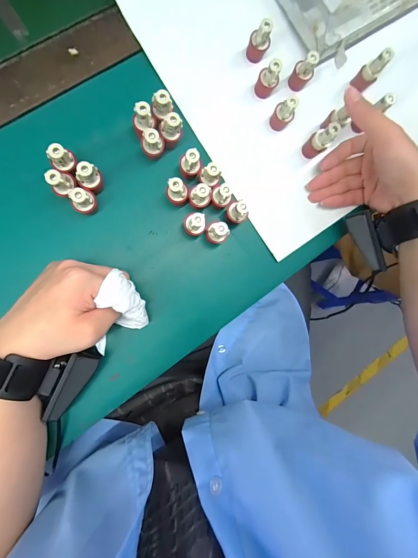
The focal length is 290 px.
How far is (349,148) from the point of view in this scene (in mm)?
336

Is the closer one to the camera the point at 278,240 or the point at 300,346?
the point at 278,240

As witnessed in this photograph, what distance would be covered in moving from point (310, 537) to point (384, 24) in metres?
0.520

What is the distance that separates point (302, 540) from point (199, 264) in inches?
9.66

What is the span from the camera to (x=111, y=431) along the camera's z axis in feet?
1.216

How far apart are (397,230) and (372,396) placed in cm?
111.6

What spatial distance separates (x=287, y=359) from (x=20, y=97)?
46.0 centimetres

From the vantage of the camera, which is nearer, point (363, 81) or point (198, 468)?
point (198, 468)

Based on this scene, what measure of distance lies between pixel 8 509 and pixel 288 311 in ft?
1.270

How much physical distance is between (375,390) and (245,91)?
1224mm

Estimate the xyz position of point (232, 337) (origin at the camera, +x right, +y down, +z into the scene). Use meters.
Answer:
(0.034, 0.085, 0.424)

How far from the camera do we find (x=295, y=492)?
193 millimetres

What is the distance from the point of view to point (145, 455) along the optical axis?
25.7cm

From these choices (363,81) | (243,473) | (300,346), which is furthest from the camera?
(300,346)

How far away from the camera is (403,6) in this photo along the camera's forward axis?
346 millimetres

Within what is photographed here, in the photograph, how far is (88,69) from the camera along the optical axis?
310mm

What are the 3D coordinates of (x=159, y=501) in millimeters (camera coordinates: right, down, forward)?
(-41, 183, 238)

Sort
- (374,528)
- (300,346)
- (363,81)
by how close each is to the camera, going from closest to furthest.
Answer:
(374,528), (363,81), (300,346)

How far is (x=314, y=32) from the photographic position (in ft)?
1.074

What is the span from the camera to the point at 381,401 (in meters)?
1.138

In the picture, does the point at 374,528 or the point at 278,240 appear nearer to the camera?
the point at 374,528

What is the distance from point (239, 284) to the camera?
0.336 meters

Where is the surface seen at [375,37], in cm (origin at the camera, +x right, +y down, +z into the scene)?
(24.3, -35.2, 42.1)
